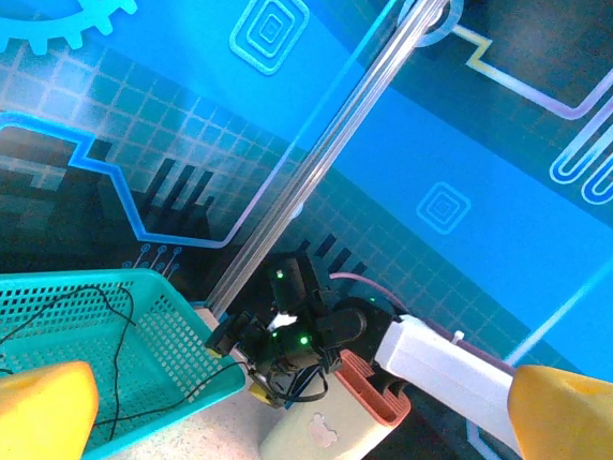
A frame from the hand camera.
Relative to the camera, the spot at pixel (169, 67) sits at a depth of 533 mm.
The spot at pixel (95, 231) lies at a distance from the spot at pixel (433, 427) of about 644 mm.
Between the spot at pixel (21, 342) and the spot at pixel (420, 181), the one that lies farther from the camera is the spot at pixel (420, 181).
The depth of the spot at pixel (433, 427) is 721 mm.
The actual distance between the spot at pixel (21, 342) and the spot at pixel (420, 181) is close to 679 mm.
